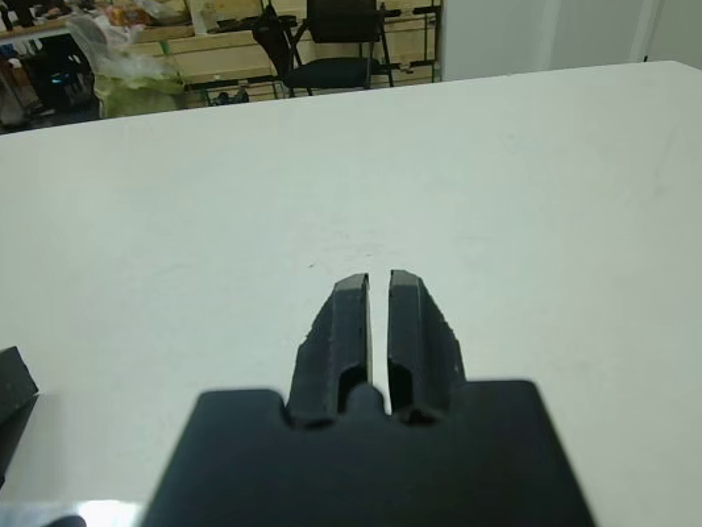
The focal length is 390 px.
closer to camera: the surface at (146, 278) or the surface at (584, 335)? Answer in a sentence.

Of the surface at (146, 278) and the surface at (584, 335), the camera is closer to the surface at (584, 335).

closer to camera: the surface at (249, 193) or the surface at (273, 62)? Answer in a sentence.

Of the surface at (249, 193) and the surface at (273, 62), the camera is closer to the surface at (249, 193).

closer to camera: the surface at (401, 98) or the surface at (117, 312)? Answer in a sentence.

Of the surface at (401, 98) and the surface at (117, 312), the camera is closer to the surface at (117, 312).

